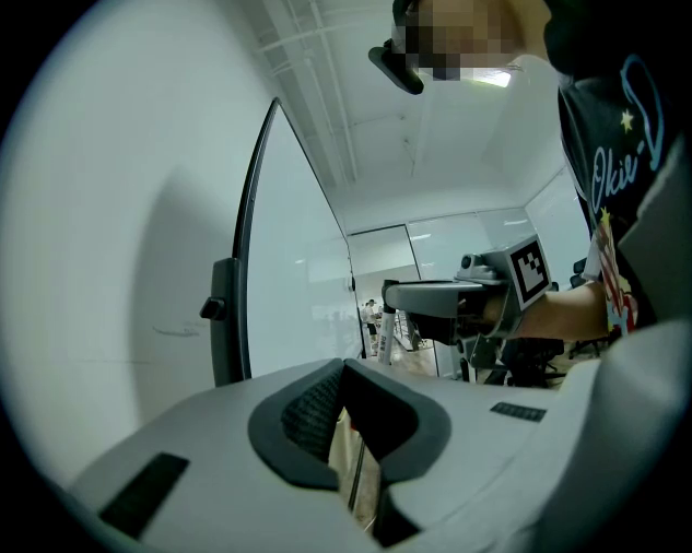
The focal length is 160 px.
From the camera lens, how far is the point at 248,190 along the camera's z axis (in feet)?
0.727

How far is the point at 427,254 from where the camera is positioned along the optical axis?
2.284 m

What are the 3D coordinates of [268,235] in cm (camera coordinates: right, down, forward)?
(-13.5, -7.2, 26.7)

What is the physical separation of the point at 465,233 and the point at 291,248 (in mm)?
2782

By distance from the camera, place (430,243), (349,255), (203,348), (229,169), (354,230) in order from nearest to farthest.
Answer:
(203,348)
(229,169)
(349,255)
(430,243)
(354,230)

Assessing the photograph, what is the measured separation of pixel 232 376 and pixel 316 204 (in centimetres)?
64.2

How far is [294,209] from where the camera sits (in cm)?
40.5

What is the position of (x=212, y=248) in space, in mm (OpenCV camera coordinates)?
(-424, -90, 438)

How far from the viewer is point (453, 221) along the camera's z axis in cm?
228.5

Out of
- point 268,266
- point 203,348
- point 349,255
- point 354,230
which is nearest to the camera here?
point 268,266

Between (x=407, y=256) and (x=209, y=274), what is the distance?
247.7 cm

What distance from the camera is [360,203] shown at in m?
2.678

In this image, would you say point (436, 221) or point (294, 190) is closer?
point (294, 190)

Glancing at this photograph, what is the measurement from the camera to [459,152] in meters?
2.284

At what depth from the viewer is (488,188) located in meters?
2.228

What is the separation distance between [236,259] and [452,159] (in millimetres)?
3859

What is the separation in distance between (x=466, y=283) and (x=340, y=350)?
22.25 inches

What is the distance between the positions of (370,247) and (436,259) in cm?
104.4

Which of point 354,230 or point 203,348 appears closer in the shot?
point 203,348

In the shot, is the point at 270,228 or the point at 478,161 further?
the point at 478,161

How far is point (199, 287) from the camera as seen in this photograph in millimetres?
376

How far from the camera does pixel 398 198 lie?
2544 millimetres

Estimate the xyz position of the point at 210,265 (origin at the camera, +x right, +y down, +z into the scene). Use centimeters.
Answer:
(-41.6, -3.6, 42.3)
